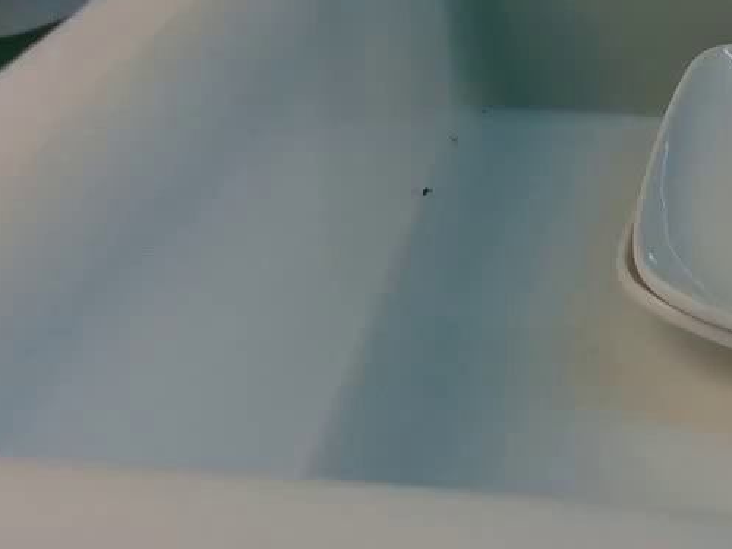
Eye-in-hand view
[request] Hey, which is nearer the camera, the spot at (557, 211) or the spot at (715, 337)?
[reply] the spot at (715, 337)
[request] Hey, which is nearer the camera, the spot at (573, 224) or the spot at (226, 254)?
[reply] the spot at (226, 254)
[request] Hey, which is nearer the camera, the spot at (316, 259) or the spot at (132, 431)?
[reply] the spot at (132, 431)
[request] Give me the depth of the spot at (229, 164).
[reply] 34.8 centimetres
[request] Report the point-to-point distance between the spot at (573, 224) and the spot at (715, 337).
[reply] 12.8 centimetres
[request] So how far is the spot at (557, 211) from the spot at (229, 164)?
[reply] 20.5 centimetres
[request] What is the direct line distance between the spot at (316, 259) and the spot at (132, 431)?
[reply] 13.2 centimetres
